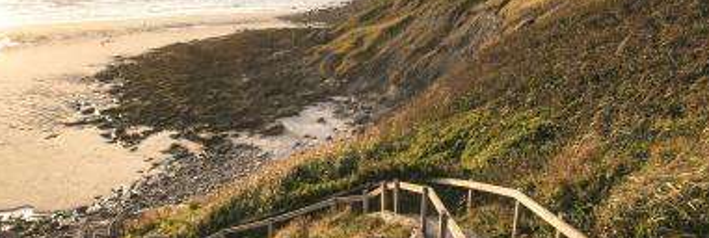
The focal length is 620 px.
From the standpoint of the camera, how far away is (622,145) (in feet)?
41.9

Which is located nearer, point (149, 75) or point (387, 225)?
point (387, 225)

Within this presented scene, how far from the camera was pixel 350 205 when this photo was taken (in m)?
14.6

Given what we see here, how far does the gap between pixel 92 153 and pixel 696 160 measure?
95.4 feet

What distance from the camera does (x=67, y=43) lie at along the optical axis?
227 ft

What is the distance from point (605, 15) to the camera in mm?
22009

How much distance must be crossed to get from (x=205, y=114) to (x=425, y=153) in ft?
77.5

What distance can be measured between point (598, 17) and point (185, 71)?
3674 cm

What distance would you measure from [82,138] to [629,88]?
28856 millimetres

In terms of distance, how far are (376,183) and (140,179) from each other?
16590 millimetres

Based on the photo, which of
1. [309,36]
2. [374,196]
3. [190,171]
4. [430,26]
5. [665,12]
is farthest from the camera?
[309,36]

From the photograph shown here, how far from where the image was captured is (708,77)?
47.1ft

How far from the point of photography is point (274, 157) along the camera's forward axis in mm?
30893

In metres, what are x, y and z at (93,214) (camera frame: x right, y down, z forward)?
(-10.89, 4.01, 24.77)

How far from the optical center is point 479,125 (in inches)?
724

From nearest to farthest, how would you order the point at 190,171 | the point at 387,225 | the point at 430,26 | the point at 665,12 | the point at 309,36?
the point at 387,225 → the point at 665,12 → the point at 190,171 → the point at 430,26 → the point at 309,36

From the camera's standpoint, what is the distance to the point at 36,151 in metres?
31.9

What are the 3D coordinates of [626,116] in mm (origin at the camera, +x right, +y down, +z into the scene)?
(5934, -55, 14324)

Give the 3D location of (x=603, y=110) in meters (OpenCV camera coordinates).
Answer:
(5.79, -0.19, 15.17)

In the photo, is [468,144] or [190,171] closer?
[468,144]

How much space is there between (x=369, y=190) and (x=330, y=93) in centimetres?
2683

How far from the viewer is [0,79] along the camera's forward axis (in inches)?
1938
